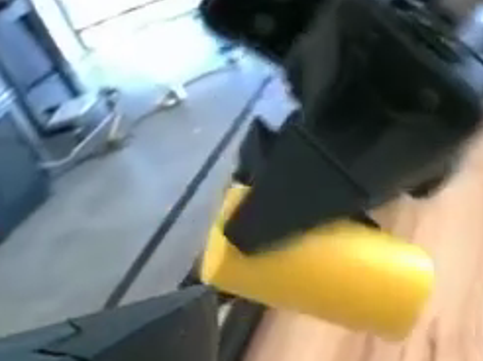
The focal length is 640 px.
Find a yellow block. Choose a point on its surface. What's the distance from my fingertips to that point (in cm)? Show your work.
Where the fingertips would meet: at (352, 314), depth ≈ 11.0 cm
Yellow block: at (317, 269), depth ≈ 17.6 cm
Ahead = object depth - fingertip depth = 17.6 - 11.0 = 6.6 cm
Right of the fingertips ≈ -0.4 cm
Down from the fingertips ≈ -0.1 cm
Straight-line distance = √(ahead² + right² + down²) = √(6.6² + (-0.4)² + (-0.1)²) = 6.6 cm
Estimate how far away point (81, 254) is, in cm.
277.0
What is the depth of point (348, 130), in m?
0.177
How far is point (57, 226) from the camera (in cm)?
313.6
